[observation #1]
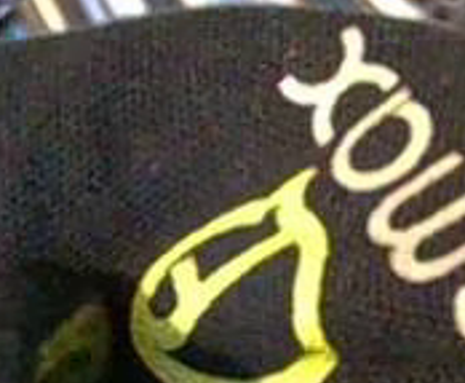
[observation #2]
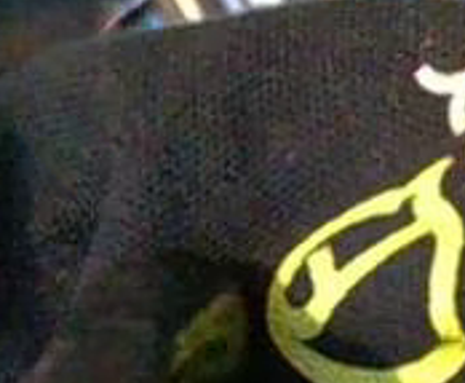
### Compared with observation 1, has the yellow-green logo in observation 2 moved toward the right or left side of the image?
right

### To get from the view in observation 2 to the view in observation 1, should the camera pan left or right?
right

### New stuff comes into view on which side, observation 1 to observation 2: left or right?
left

